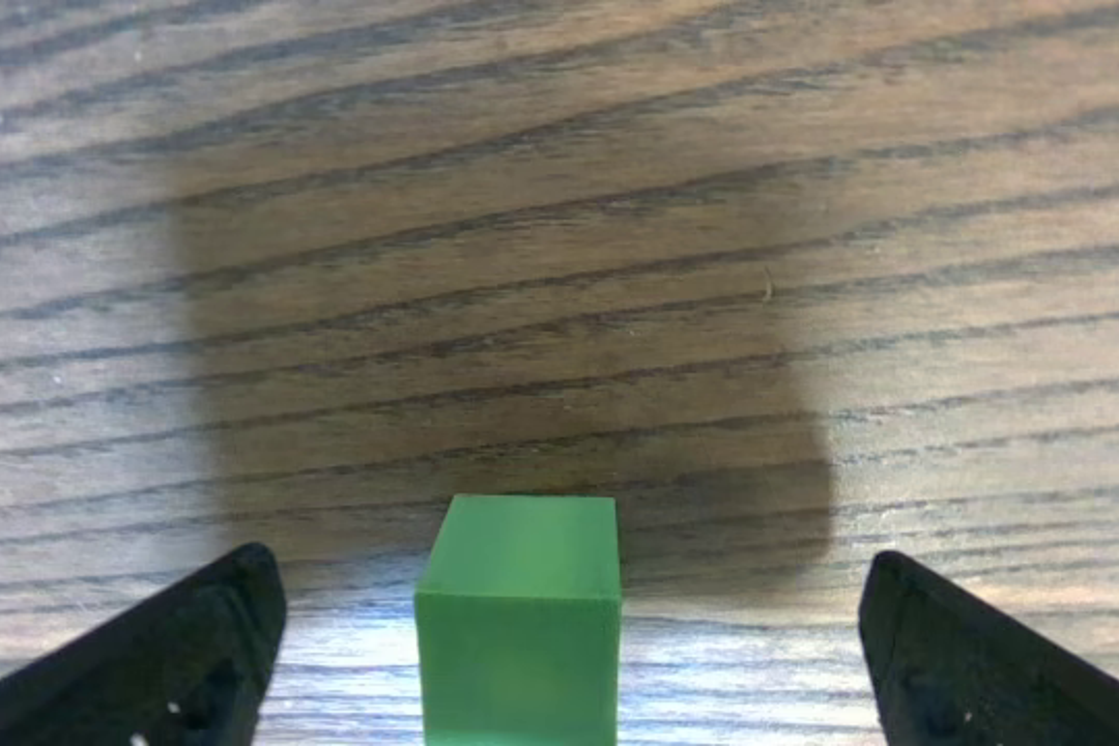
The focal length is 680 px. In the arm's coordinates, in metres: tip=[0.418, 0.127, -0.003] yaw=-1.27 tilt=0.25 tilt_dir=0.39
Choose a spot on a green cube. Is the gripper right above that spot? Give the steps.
Green cube: at (519, 610)
Going straight down, the gripper lands at: (563, 588)
Error right in the picture ~ -0.006 m
Error up in the picture ~ 0.005 m (measured parallel to the ground, though from here the point appears below the landing spot)
Picture right, in the arm's axes = (cos(yaw), sin(yaw)) = (cos(-1.27), sin(-1.27)) = (0.296, -0.955)
Picture up, in the arm's axes = (-sin(yaw), cos(yaw)) = (0.955, 0.296)
Move = error right * picture right + error up * picture up = -0.006 * (0.296, -0.955) + 0.005 * (0.955, 0.296) = (0.003, 0.007) m
Goal = tip + move = (0.418, 0.127) + (0.003, 0.007) = (0.421, 0.134) m
Distance to move = sqrt(0.003**2 + 0.007**2) = 0.008 m
Lined up (within 0.02 m)? 0.008 < 0.02, so yes
